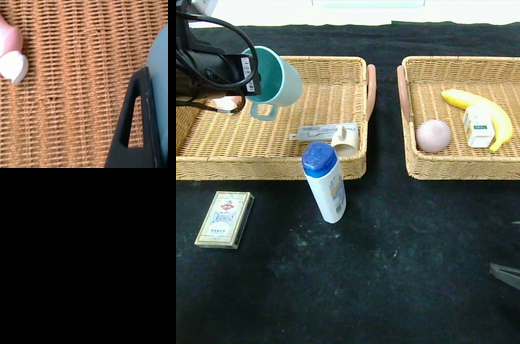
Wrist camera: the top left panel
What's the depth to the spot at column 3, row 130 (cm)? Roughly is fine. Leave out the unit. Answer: 26
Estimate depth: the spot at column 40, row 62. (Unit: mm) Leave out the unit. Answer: 272
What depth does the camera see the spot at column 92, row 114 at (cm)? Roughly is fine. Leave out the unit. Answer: 25
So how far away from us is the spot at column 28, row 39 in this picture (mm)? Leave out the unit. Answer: 281
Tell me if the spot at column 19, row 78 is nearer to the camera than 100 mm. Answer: no
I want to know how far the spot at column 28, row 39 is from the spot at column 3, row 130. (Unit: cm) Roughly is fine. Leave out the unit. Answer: 10
